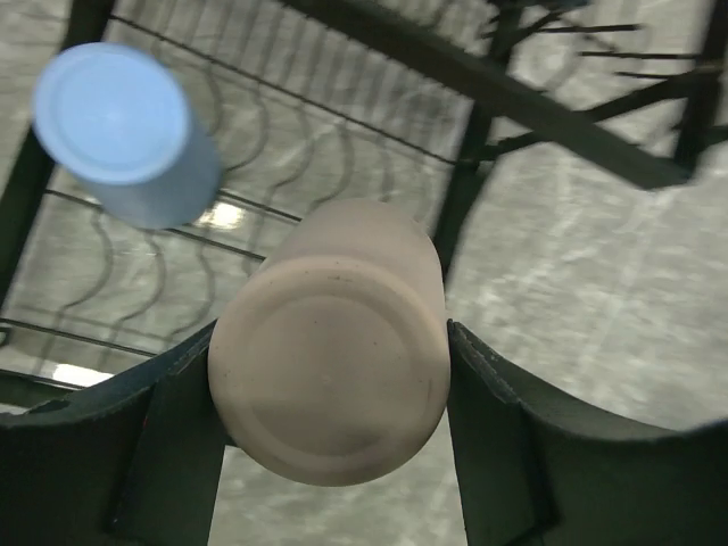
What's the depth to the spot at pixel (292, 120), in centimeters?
36.0 centimeters

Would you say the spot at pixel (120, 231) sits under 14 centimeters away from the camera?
No

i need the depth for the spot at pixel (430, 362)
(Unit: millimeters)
107 millimeters

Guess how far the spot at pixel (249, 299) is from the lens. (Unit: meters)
0.105 meters

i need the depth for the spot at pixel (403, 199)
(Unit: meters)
0.393 meters

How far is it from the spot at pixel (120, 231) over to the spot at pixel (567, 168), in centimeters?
41.3 centimeters

